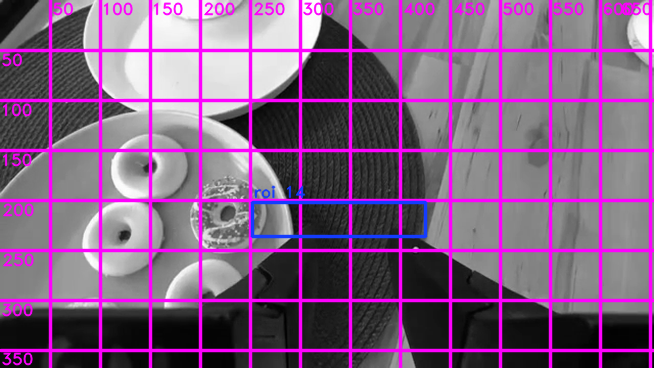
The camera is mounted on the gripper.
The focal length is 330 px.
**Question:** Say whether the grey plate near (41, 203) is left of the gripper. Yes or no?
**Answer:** Yes

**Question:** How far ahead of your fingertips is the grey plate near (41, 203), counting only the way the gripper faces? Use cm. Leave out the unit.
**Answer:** 10.9

